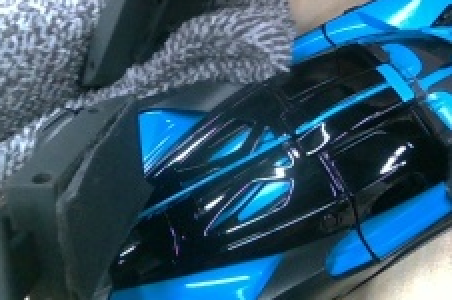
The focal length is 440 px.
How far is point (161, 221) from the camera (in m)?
0.087
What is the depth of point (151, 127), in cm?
9.8
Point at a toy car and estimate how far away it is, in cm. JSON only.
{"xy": [297, 161], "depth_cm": 8.9}
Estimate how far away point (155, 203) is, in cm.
8.8
